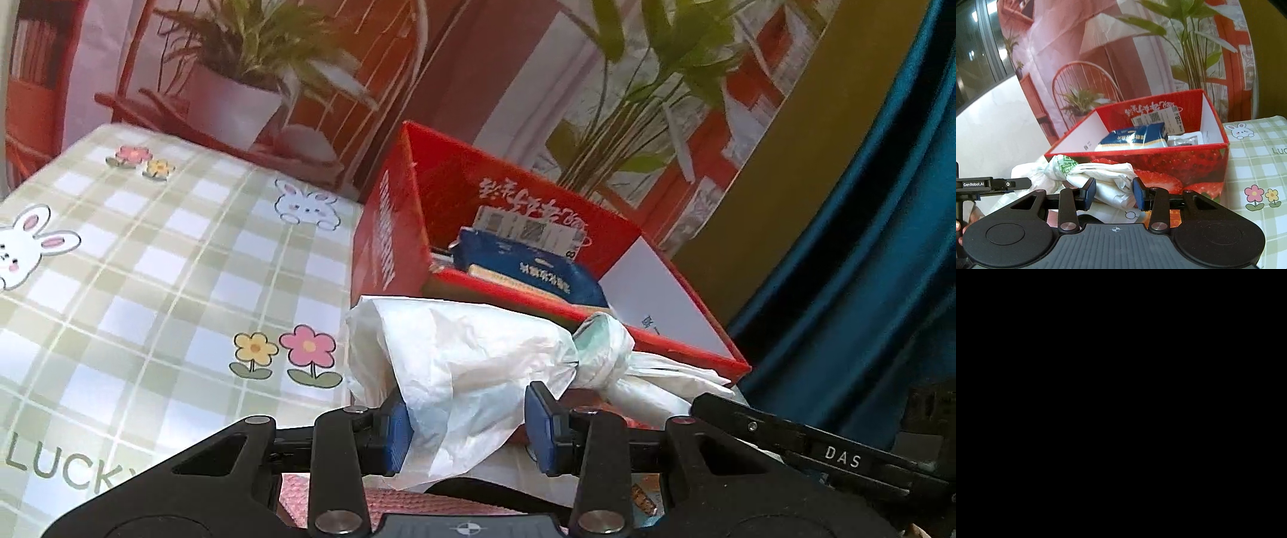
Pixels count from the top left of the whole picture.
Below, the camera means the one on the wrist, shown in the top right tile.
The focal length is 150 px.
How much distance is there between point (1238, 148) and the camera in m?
0.28

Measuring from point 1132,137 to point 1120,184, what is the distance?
198 mm

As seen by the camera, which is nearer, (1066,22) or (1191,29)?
(1191,29)

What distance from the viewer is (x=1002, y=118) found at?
0.97m

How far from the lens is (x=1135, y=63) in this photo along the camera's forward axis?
0.49 meters

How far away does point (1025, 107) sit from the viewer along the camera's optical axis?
3.513ft

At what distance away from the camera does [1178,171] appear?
0.590 feet

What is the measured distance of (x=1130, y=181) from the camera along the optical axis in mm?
127

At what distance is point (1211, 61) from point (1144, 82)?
25.9 centimetres

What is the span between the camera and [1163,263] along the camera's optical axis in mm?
36

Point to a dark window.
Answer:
(974,51)

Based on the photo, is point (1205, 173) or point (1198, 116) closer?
point (1205, 173)

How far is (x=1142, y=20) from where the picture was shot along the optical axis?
0.38m

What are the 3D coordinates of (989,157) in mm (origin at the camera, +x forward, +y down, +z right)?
(929, 103, -982)

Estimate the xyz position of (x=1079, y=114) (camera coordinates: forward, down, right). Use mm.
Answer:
(745, -144, -169)

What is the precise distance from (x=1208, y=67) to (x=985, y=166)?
58.74 inches

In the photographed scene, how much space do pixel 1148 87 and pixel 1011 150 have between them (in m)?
1.12

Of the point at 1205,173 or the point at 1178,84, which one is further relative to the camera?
the point at 1178,84
